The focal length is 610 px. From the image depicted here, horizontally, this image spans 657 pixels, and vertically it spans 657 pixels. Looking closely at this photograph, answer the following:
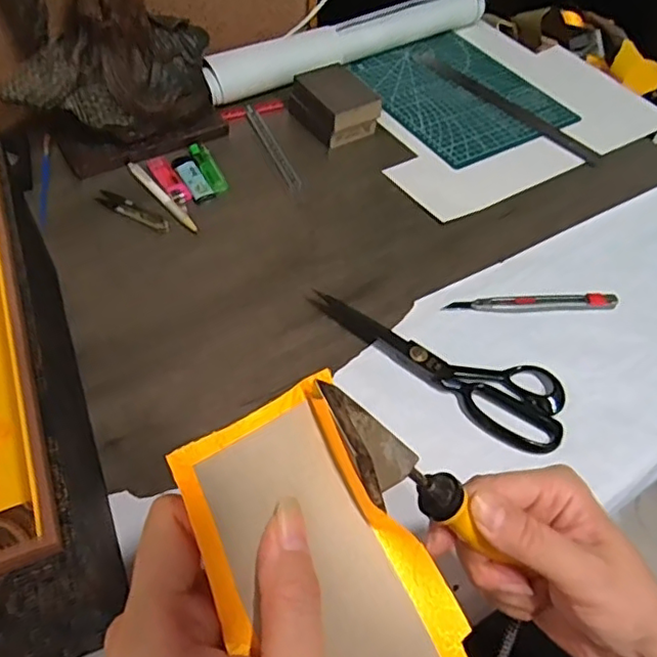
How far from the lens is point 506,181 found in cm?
72.4

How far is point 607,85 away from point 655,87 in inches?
10.49

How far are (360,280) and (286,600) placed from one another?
0.439 metres

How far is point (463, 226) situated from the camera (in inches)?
26.47

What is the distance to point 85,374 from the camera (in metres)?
0.526

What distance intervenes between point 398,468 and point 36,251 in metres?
0.449

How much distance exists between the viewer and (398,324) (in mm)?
582

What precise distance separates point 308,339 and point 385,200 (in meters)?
0.219

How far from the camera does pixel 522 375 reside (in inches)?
21.34

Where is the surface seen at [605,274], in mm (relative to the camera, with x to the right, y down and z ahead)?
(282, -55, 625)

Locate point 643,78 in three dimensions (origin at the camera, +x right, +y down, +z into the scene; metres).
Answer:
(0.544, -0.433, 1.061)

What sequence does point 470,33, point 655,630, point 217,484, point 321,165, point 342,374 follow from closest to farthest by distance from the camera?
point 217,484
point 655,630
point 342,374
point 321,165
point 470,33

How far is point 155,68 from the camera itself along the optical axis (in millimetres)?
687

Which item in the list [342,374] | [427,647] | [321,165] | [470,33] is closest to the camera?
[427,647]

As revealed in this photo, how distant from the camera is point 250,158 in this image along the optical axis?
733 millimetres

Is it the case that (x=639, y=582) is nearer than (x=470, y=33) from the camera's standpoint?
Yes

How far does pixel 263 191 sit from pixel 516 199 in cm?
29.2

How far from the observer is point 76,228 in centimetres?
64.7

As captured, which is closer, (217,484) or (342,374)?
(217,484)

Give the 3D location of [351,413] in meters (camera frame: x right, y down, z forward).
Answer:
(0.009, 0.033, 0.236)

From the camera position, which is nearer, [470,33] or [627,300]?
[627,300]

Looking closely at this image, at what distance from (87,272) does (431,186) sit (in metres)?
0.387

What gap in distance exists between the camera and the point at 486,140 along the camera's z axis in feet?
2.525
